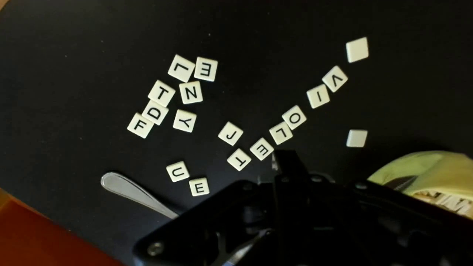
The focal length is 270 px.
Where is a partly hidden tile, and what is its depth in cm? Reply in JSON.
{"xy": [230, 133], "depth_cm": 27.5}
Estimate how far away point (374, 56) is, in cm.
26.4
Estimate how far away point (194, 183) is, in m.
0.293
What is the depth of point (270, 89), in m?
0.264
